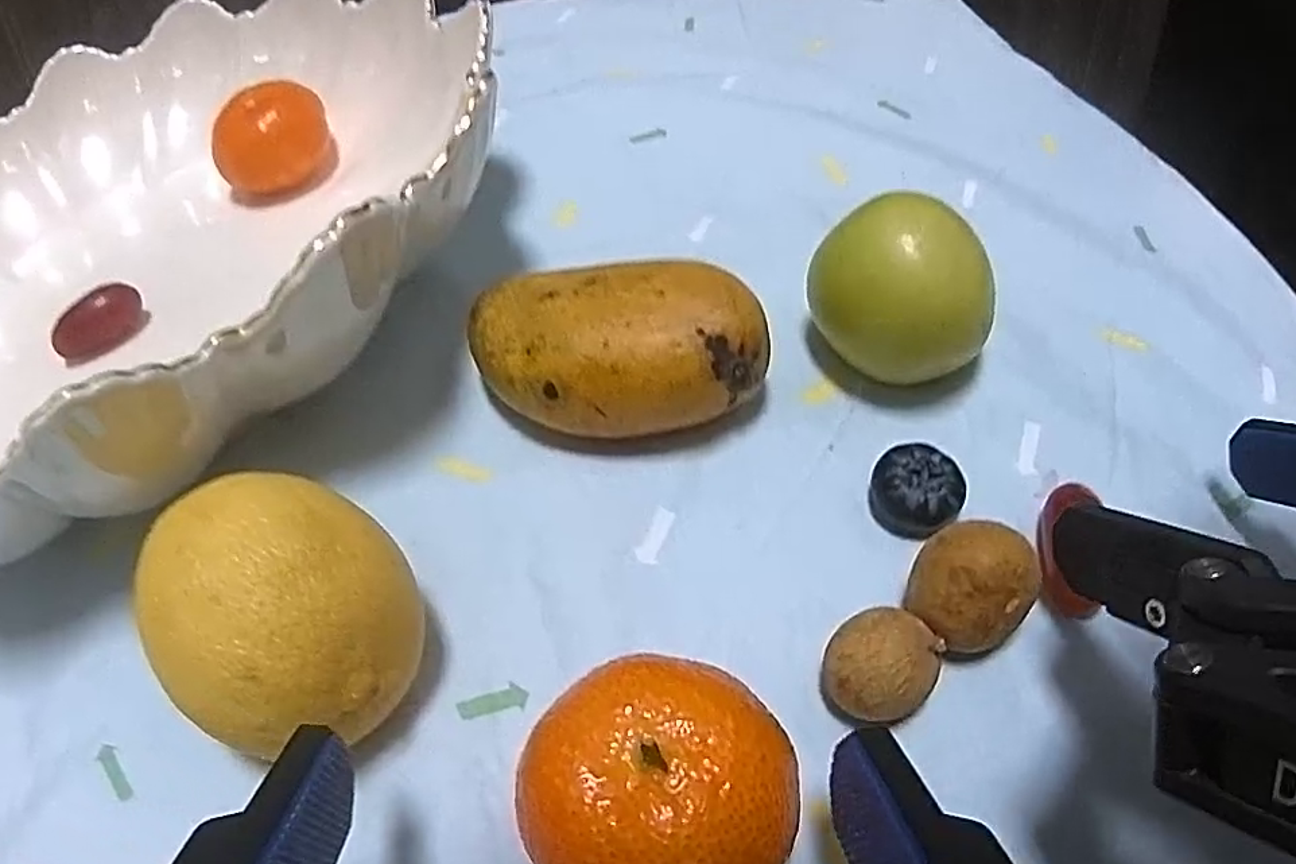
To place the blueberry at the mango, the robot would have to move it horizontally to the left in the image.
Left/right direction to push the lemon to the blueberry: right.
Camera depth of the orange @ (656, 794) relative to the red grape: closer.
The way the mango must go, vertically in the frame, to land at the lemon is down.
Moving the lemon over to the green apple requires a horizontal shift in the frame to the right.
The lemon is the target; the vertical direction the red grape needs to travel in the image is down.
In this photo, the way the green apple must go, left or right, to reach the orange @ (656, 794) is left.
depth from camera, the orange @ (656, 794) vs the mango: closer
